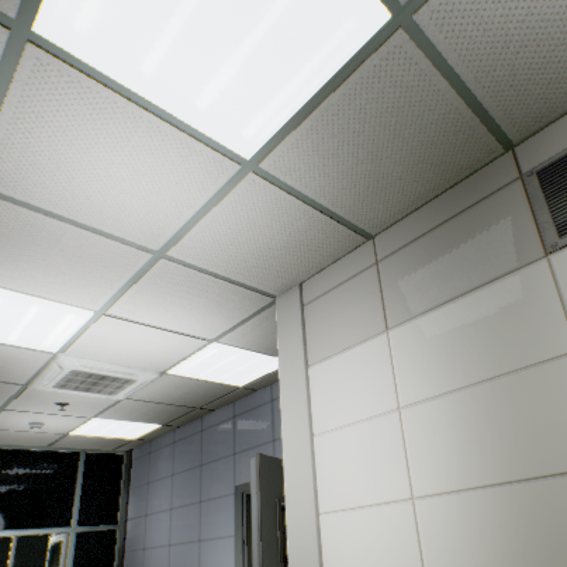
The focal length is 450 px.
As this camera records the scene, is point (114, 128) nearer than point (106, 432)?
Yes

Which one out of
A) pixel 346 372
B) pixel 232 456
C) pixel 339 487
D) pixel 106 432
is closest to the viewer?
pixel 339 487

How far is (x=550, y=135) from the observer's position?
89.4 inches

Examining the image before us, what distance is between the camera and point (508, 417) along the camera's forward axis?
1.94 meters

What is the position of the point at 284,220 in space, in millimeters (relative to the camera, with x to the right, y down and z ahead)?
(29, -368, 2886)

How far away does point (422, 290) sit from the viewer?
8.52 feet

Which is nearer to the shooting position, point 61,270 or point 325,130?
point 325,130

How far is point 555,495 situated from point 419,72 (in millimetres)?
1928

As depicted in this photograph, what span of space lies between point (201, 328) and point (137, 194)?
66.1 inches

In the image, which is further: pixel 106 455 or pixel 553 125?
pixel 106 455

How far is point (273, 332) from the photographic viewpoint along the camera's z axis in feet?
14.0

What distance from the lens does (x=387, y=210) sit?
282cm

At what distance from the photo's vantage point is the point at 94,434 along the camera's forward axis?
704 cm

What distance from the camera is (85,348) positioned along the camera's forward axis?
172 inches

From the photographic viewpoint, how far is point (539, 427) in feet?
5.95

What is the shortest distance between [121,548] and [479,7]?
8414 millimetres

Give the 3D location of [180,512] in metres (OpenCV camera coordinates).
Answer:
(-1.44, 3.28, 6.26)

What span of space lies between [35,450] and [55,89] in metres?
6.96

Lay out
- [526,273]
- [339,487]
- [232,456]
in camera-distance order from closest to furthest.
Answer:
[526,273] < [339,487] < [232,456]

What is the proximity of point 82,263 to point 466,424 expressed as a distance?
2.62 metres

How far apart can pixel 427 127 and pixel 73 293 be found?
8.82 ft

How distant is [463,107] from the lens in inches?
86.6

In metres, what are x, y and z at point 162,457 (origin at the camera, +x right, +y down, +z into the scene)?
(-1.88, 2.80, 7.16)
